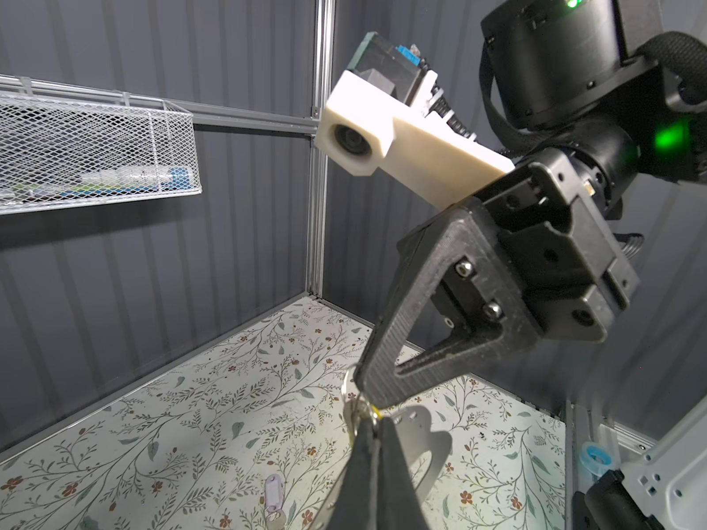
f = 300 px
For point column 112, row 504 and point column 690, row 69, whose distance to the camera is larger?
That's point column 112, row 504.
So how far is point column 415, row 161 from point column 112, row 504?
That's roughly 22.2 inches.
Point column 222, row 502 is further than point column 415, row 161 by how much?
It's 11.2 inches farther away.
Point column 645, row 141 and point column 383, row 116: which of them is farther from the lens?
Point column 645, row 141 sits farther back.
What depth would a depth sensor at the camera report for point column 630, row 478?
Looks like 12.2 inches.
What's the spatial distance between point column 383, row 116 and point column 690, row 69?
roughly 6.0 inches
